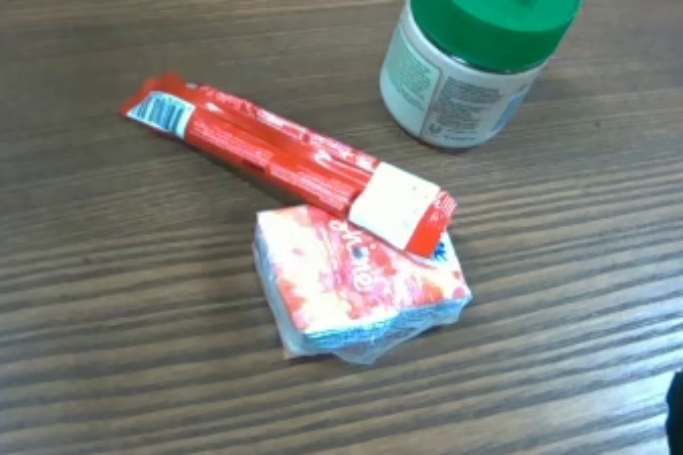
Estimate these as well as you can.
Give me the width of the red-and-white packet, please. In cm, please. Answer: Somewhere near 2.5 centimeters.
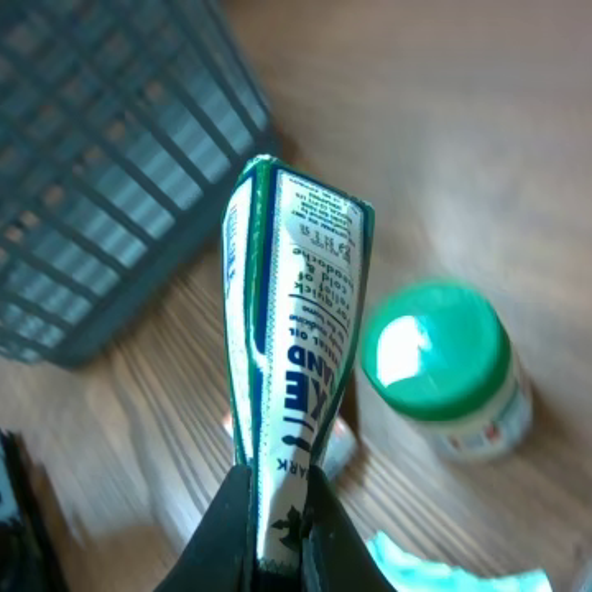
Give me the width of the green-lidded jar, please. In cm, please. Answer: Somewhere near 5.8 centimeters.
